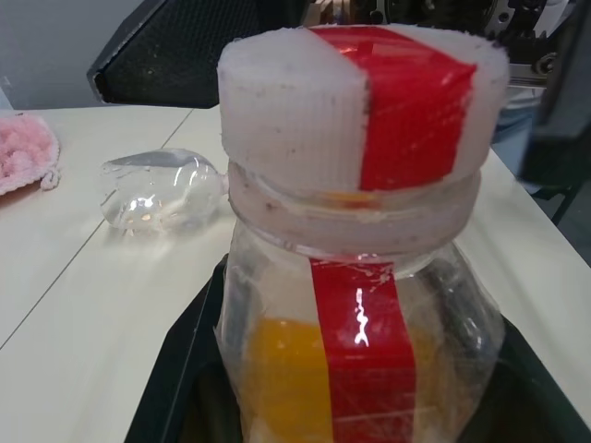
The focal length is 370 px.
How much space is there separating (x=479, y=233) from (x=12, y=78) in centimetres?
84.6

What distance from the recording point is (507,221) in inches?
12.25

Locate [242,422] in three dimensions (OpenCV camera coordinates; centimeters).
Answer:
(-1.0, 3.6, 6.4)

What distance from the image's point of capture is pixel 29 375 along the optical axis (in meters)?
0.219

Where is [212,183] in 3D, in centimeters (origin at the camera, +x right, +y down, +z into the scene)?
(-7.2, -3.3, 31.4)

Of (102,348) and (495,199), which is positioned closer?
(102,348)

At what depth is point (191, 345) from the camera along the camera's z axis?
0.062m

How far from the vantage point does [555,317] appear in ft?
0.760

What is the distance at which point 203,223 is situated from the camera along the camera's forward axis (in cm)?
33.2

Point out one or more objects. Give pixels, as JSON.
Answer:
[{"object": "wine glass", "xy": [157, 189]}]

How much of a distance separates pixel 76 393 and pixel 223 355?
0.199 m

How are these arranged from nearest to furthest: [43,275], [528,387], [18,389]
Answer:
1. [528,387]
2. [18,389]
3. [43,275]

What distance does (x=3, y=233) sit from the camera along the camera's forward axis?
34.2 centimetres

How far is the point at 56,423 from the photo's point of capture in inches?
7.65

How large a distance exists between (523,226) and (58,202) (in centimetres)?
44.9

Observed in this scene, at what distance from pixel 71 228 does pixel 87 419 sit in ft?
0.667

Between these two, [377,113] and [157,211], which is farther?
[157,211]

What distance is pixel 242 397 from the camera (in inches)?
2.47
